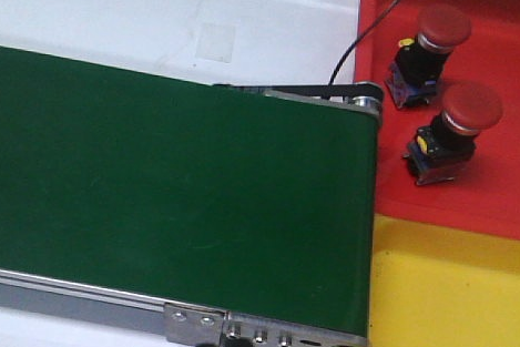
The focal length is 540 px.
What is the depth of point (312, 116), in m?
0.35
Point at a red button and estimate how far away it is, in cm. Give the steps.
Position in the image: (442, 23)
Opposite edges: (418, 26), (470, 26)
Apparent size = 470 - 418 = 52 px
Real size ~ 3.6 cm
Depth = focal length * real size / apparent size = 540 * 3.6 / 52 = 37.4 cm
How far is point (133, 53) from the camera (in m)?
0.45
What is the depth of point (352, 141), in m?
0.34
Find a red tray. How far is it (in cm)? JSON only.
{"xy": [515, 192], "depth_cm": 41.7}
